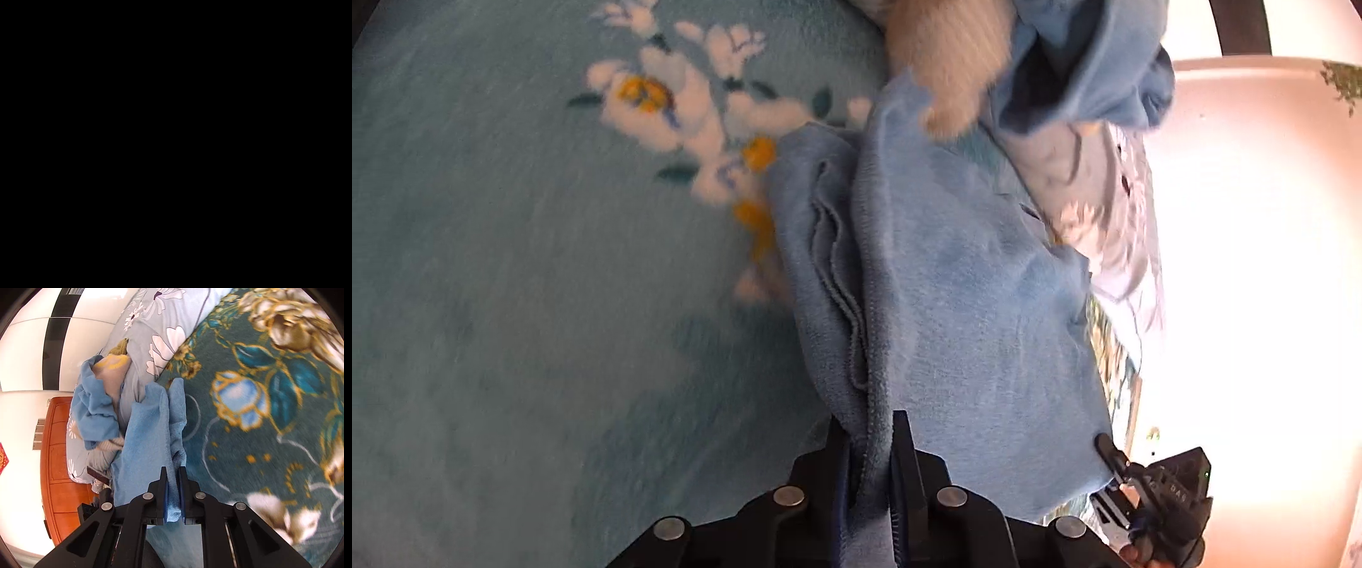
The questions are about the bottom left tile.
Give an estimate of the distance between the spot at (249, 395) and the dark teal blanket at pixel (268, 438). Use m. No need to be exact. roughly 0.05 metres
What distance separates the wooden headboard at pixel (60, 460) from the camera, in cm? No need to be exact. roughly 84 centimetres
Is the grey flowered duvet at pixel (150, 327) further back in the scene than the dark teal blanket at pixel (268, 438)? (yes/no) yes
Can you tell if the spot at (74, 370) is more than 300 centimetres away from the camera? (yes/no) no
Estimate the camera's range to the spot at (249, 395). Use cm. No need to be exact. roughly 12 centimetres
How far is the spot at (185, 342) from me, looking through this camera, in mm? roughly 195 millimetres
